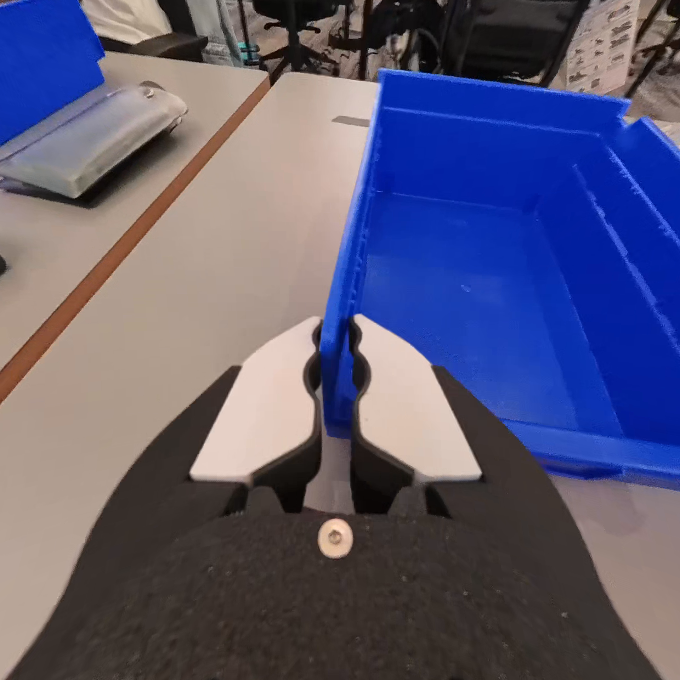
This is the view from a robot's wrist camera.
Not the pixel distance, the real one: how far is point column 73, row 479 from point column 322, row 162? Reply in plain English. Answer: distance from point column 73, row 479 to point column 322, row 162 is roughly 0.385 m
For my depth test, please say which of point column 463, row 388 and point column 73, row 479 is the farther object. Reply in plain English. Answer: Ranking point column 463, row 388 and point column 73, row 479 by depth, the farther comes out as point column 73, row 479.
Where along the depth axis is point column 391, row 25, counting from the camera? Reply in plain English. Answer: The range from the camera to point column 391, row 25 is 1.622 m.
